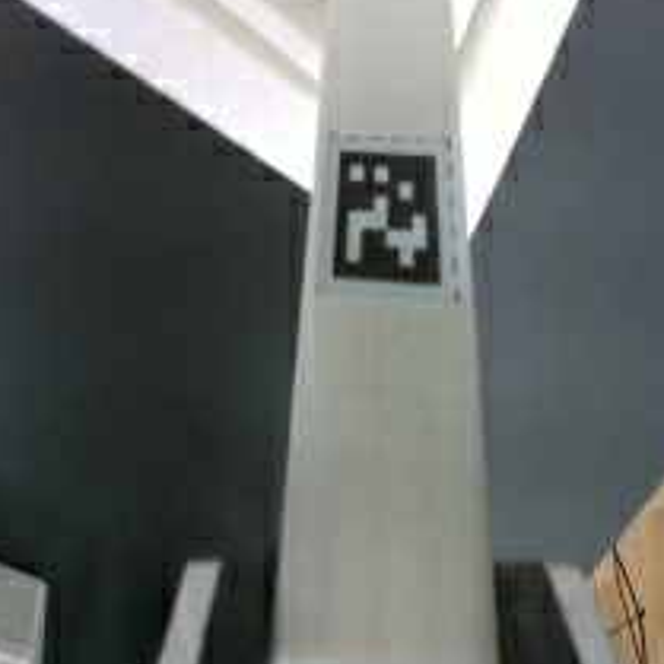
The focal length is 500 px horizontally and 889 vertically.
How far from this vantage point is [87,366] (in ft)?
0.872

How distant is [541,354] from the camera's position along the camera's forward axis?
0.814 feet

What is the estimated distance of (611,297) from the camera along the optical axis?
9.16 inches

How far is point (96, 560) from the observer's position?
33.6 cm

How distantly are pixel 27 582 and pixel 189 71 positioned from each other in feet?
0.910

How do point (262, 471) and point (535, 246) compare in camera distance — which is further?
point (262, 471)

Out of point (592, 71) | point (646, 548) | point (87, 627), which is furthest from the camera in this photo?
point (646, 548)

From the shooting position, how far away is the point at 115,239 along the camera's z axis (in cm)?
23.2

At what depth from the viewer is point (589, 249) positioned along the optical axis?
8.77 inches

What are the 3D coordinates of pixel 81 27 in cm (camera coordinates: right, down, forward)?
(-7.9, -5.4, 16.1)

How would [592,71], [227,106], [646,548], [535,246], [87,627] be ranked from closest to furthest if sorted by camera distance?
[227,106] < [592,71] < [535,246] < [87,627] < [646,548]

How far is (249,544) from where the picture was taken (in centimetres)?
32.3

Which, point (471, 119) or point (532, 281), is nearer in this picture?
point (471, 119)

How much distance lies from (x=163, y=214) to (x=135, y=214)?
0.042ft

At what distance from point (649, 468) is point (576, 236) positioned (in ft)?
0.368

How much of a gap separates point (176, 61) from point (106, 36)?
0.022m

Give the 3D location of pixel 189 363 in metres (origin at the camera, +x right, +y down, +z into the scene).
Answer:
(-0.074, 0.009, 0.261)

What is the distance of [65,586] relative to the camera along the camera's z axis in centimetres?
35.0

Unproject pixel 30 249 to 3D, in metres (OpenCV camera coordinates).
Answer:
(-0.139, -0.021, 0.236)

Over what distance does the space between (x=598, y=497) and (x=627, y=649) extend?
6.379 feet

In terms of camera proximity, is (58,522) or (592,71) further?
(58,522)

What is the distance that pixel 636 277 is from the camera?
22.8 cm

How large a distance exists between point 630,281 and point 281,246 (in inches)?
6.34
